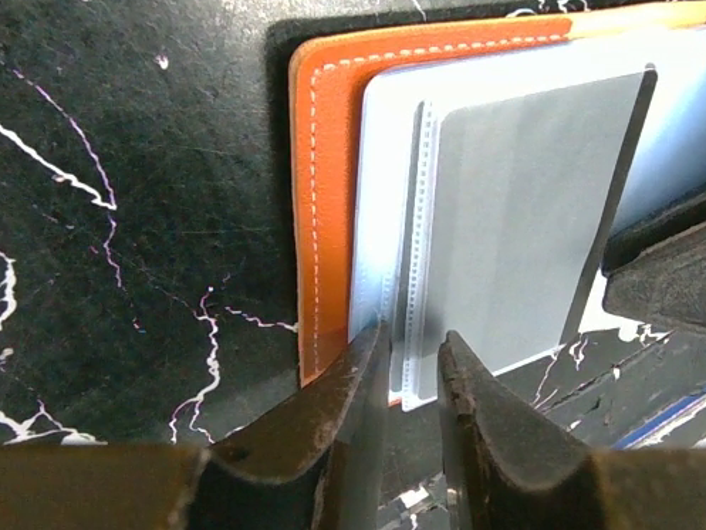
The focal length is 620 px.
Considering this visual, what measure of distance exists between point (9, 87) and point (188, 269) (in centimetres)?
4.4

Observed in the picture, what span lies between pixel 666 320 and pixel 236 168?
0.114 m

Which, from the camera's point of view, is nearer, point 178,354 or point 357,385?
point 357,385

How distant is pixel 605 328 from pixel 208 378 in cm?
13.3

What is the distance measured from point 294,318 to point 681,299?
3.78 inches

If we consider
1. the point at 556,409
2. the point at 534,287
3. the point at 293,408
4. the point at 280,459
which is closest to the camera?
the point at 280,459

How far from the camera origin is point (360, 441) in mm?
95

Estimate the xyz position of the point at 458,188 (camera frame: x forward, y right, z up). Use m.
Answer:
(0.126, 0.022, 0.016)

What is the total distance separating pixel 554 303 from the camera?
0.165 m

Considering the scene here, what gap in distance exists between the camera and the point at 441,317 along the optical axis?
0.149m

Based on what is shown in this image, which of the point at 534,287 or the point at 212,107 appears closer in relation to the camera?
the point at 212,107

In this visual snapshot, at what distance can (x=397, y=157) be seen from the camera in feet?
0.380

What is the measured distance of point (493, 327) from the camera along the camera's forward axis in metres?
0.160

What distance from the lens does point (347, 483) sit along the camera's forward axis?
81 millimetres

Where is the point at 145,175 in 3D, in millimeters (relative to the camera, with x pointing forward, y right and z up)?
(108, -35, 15)

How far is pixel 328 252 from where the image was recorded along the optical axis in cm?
12.8

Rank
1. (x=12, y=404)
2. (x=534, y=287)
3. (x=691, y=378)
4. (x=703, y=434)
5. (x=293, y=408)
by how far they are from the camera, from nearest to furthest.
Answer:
(x=293, y=408) → (x=12, y=404) → (x=534, y=287) → (x=691, y=378) → (x=703, y=434)

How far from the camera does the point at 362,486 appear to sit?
0.335 feet

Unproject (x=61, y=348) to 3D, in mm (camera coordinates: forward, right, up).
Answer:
(121, -54, -16)

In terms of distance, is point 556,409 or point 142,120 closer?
point 142,120

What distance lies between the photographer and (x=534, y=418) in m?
0.087
